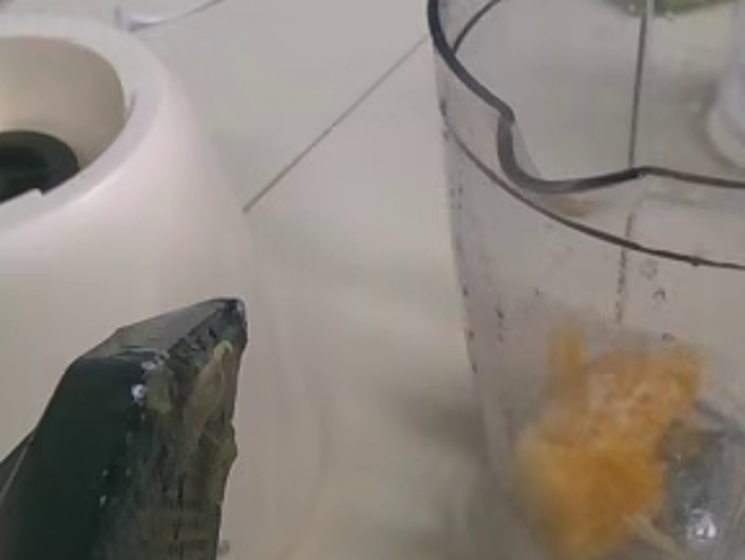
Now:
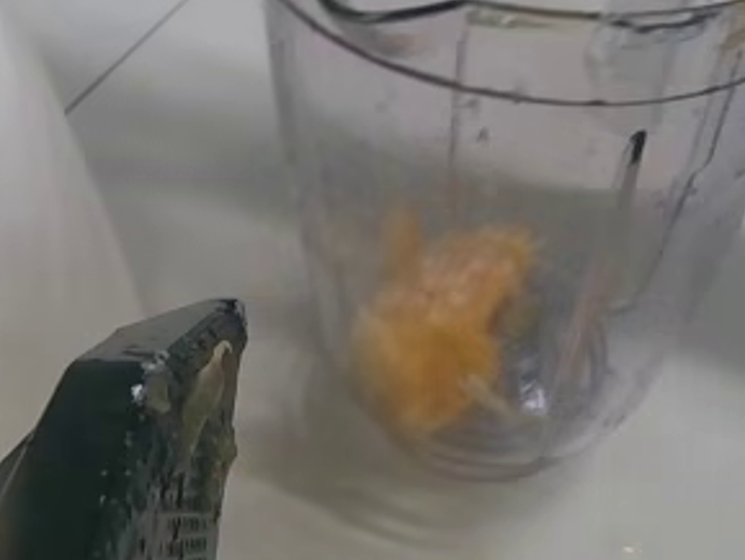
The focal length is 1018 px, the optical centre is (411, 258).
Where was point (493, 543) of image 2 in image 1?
out of view
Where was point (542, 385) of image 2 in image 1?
[711, 513]
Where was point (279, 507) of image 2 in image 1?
out of view
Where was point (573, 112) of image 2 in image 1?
out of view
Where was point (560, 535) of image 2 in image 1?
out of view
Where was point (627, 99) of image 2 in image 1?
out of view
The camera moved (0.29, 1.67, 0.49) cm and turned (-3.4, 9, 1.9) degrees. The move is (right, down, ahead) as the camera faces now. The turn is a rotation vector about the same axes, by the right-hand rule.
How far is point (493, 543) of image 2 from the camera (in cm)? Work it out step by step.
In image 1: out of view, so can't triangulate
Estimated depth ≈ 29.6 cm
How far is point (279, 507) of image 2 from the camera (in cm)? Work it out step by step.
In image 1: out of view, so can't triangulate
Estimated depth ≈ 30.2 cm
